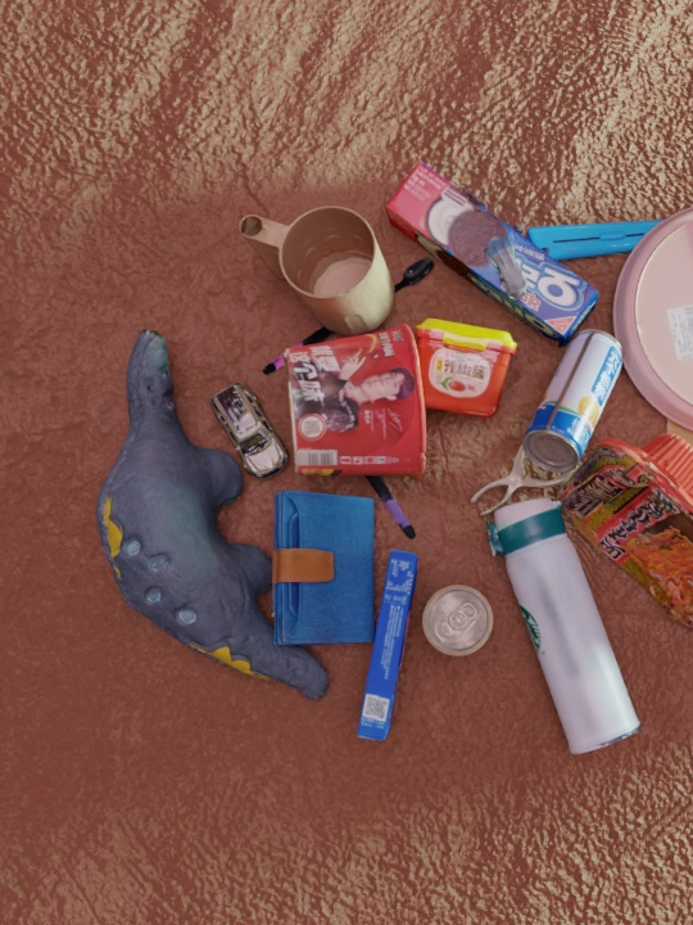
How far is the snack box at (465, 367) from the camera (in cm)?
106.5
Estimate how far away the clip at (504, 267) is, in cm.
105.1
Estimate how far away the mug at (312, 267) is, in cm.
104.3
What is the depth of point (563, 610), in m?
1.006
